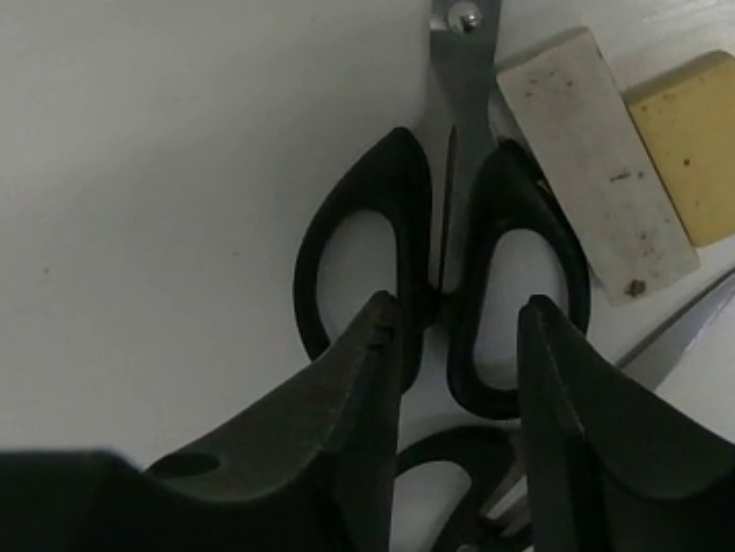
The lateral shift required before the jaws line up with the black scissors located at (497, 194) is 8 mm to the right.
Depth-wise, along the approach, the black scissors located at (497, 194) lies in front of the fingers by 30 mm.
